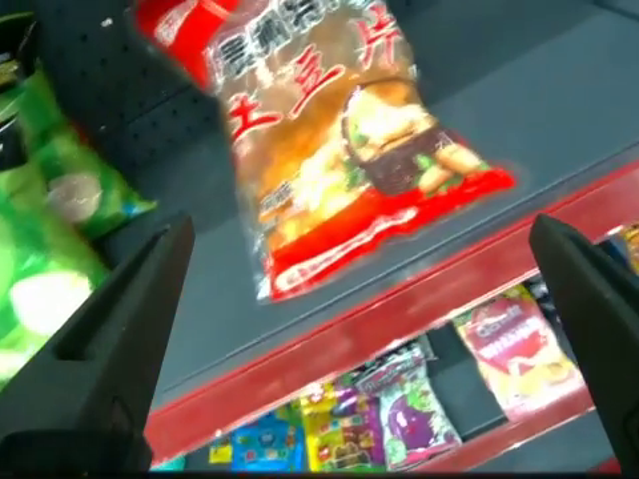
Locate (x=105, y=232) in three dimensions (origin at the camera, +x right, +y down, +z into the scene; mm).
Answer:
(-215, -7, 452)

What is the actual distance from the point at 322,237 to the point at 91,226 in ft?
0.876

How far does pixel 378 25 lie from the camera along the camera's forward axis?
0.952ft

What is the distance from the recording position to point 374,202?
27.7cm

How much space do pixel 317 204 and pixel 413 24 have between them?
0.274m

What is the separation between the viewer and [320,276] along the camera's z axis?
29.5 centimetres

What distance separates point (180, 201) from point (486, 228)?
28.8 cm

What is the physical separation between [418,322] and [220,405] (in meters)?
0.142

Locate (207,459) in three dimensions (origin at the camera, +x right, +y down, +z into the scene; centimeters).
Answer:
(-17.8, 35.0, 69.8)

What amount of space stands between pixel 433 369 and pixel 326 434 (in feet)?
0.597

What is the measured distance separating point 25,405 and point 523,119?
331 millimetres

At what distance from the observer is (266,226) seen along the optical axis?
30.5 cm

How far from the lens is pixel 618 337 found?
8.7 cm

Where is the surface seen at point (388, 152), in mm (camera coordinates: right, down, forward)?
(42, -53, 271)

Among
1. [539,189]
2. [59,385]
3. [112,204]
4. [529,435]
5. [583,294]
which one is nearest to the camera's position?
[59,385]

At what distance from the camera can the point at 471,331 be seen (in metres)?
0.615

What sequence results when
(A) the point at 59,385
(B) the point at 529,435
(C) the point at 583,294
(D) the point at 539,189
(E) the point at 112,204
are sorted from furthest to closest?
1. (B) the point at 529,435
2. (E) the point at 112,204
3. (D) the point at 539,189
4. (C) the point at 583,294
5. (A) the point at 59,385

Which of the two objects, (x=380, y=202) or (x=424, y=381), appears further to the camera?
(x=424, y=381)

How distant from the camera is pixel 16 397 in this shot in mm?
71

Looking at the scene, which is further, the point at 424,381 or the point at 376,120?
the point at 424,381

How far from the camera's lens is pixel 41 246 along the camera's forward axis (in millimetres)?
329

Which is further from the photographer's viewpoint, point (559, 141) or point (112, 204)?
point (112, 204)

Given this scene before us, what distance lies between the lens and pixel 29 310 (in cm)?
32.8
